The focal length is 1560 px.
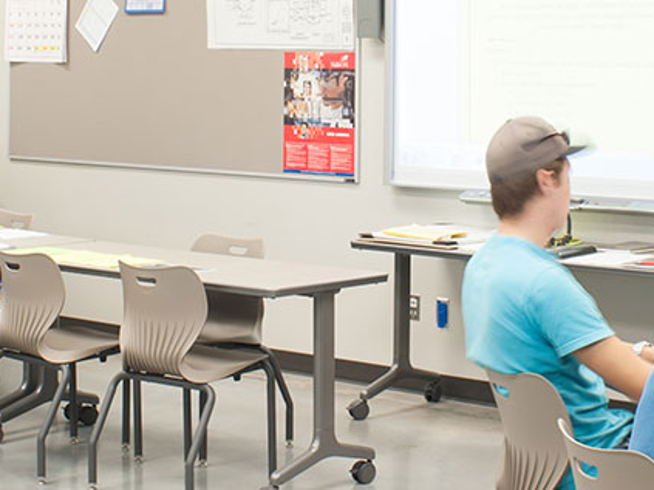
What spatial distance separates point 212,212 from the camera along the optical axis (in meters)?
7.88

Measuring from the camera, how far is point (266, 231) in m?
7.68

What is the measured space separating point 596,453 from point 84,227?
6.05m

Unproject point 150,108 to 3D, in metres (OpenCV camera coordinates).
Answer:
(-0.91, -0.70, 8.10)

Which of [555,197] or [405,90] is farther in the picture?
[405,90]

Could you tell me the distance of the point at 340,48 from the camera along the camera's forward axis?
729cm

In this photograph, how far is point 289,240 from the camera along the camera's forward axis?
299 inches

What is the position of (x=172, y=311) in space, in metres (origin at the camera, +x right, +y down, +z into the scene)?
(-0.52, 0.22, 5.26)

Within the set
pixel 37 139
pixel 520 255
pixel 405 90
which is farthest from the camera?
pixel 37 139

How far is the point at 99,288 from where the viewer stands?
8.53 m

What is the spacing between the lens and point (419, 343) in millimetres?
7169

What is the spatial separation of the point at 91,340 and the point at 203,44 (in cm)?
236

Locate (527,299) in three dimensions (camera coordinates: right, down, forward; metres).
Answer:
(0.43, 0.12, 3.36)

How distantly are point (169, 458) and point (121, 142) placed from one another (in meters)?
2.73

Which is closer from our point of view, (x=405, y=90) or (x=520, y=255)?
(x=520, y=255)

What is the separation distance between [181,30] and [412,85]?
1466 millimetres

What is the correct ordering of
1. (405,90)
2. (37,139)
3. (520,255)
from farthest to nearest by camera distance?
(37,139)
(405,90)
(520,255)

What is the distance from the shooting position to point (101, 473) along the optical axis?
5684 millimetres

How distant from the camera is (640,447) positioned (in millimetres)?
2850

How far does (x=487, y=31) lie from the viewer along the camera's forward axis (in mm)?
6736

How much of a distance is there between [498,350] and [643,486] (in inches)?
31.6

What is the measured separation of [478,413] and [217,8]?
2.42 meters
